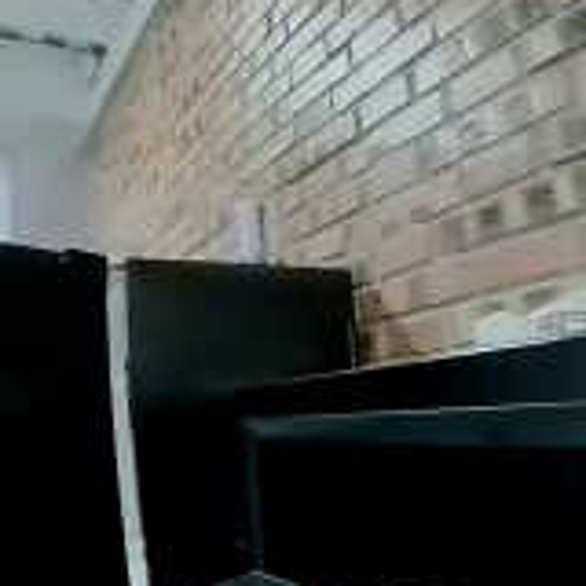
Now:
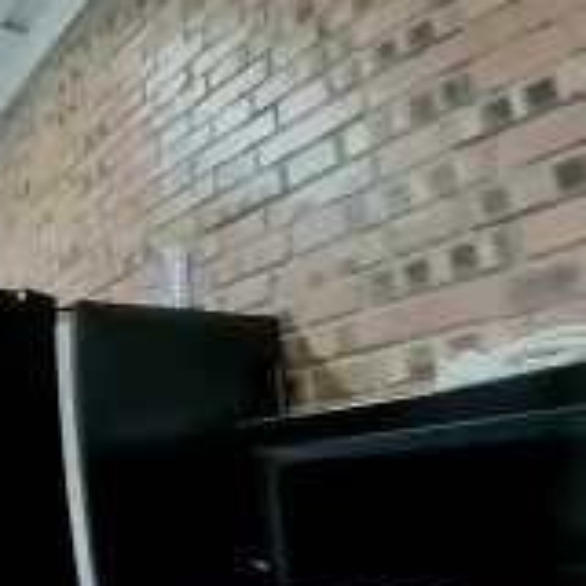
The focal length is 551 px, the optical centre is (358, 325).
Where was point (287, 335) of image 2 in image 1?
[360, 289]
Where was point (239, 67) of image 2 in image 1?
[314, 8]
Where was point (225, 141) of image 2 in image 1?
[303, 86]
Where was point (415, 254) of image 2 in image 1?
[488, 197]
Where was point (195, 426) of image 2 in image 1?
[256, 385]
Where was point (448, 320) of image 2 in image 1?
[523, 272]
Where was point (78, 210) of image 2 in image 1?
[179, 168]
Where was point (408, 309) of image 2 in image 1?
[481, 259]
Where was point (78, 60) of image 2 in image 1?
[175, 20]
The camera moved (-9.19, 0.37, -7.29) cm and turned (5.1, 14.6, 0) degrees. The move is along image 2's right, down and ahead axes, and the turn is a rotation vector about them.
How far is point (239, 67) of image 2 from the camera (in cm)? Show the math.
In image 1: (314, 8)
Lens distortion: too large to triangulate
Depth by eye ≈ 102.8 cm
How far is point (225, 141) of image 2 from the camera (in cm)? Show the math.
In image 1: (303, 86)
Lens distortion: too large to triangulate
Depth by eye ≈ 104.2 cm
